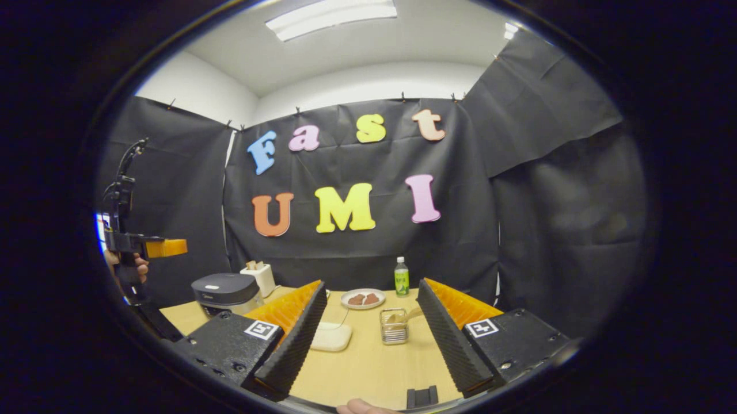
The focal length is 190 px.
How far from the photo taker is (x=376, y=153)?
1161mm

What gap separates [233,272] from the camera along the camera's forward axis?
1015 millimetres

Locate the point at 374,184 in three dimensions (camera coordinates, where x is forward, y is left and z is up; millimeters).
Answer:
(1141, -37, 181)

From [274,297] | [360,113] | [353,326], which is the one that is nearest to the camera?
[353,326]

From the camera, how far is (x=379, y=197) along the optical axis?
3.700 ft

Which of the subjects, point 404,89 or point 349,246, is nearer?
point 349,246

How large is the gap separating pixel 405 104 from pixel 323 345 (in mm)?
1661

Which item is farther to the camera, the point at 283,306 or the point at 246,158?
the point at 246,158

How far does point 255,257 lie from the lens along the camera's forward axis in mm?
1040

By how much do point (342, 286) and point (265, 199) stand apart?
81.7cm

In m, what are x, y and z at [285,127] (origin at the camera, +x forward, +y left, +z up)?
(1.205, 0.643, 0.730)

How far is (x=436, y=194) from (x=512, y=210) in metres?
0.491

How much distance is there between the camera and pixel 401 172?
1.130 meters

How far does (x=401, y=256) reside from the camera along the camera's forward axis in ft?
3.479

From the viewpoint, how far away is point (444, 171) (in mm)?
1065

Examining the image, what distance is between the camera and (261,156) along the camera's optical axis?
3.822 feet

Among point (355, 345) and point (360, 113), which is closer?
point (355, 345)

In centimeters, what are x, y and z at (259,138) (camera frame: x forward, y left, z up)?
(118.4, 86.8, 64.8)

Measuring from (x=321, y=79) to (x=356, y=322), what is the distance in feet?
8.892

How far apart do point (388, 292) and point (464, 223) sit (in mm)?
645

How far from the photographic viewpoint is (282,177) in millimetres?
1152

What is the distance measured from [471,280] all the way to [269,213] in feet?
4.599

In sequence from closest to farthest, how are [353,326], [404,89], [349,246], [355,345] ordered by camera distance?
1. [355,345]
2. [353,326]
3. [349,246]
4. [404,89]
